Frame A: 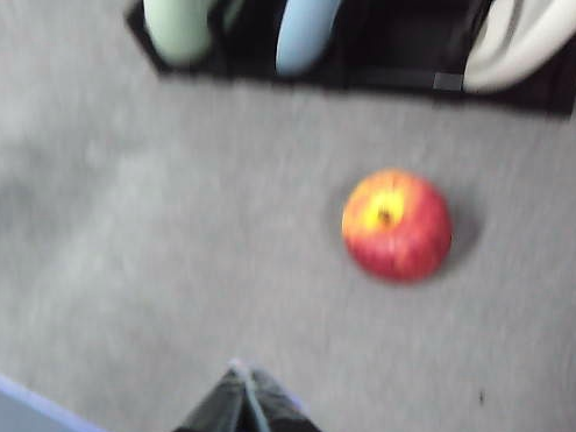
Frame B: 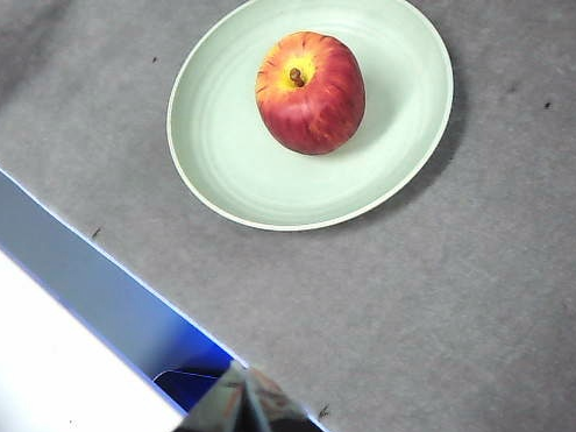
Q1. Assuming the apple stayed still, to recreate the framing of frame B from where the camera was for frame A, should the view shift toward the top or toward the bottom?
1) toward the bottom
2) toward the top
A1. 1

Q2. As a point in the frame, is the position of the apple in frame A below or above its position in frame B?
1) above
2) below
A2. 2

